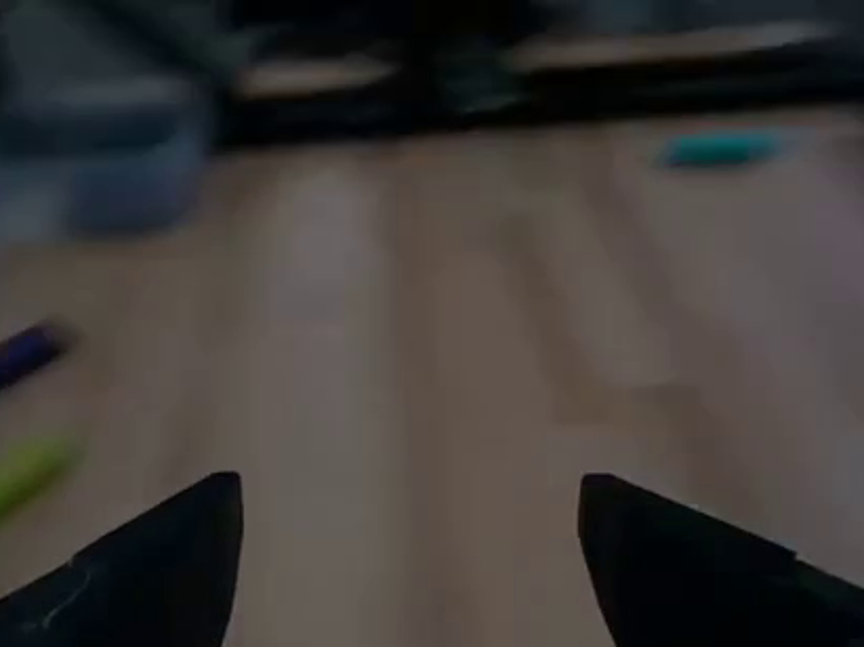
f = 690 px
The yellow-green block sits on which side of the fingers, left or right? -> left
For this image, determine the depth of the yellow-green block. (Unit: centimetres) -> 34.3
